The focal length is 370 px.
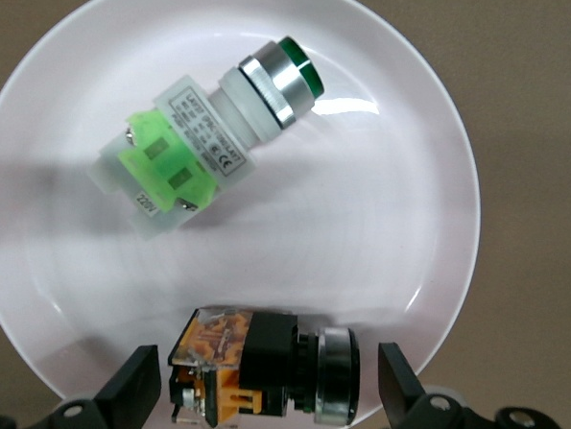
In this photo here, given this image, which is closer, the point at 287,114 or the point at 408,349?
the point at 287,114

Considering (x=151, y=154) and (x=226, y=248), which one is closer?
(x=151, y=154)

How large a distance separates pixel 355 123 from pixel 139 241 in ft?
0.324

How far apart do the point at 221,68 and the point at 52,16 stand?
0.208ft

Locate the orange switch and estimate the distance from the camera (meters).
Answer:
[257, 367], 0.130 meters

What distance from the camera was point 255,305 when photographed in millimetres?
161

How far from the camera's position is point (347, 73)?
0.457 ft

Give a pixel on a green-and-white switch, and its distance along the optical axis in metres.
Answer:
(203,147), 0.118 metres

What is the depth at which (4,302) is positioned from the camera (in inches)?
5.38

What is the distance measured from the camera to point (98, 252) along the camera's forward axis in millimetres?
151

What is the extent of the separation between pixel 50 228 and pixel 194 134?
0.249 feet

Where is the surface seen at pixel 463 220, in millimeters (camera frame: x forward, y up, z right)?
(145, -2, 70)

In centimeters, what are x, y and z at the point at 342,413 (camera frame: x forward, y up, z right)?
(13.1, -7.1, 2.0)

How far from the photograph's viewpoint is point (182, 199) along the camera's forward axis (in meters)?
0.122

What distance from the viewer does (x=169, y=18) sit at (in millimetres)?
129

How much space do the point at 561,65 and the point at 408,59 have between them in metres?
0.076

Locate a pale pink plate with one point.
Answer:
(435, 177)

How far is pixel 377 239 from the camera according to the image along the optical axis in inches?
6.18

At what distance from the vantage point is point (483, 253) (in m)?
0.165
